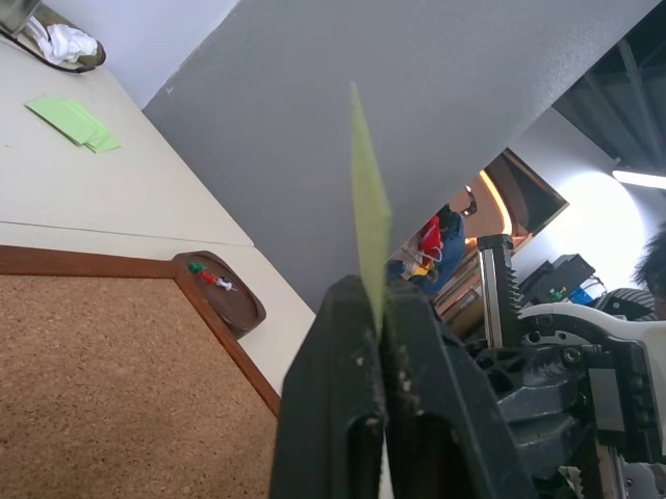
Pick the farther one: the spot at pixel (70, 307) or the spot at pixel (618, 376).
the spot at pixel (70, 307)
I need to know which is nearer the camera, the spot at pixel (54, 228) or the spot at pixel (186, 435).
the spot at pixel (186, 435)
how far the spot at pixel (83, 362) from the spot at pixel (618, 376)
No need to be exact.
around 217mm
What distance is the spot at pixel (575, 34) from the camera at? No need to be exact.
around 970mm
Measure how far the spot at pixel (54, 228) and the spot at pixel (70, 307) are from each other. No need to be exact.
around 92mm
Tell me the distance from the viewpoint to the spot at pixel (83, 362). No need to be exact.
around 189mm
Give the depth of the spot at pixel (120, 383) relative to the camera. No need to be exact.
around 196mm
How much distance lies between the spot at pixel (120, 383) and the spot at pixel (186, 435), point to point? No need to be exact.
around 42mm
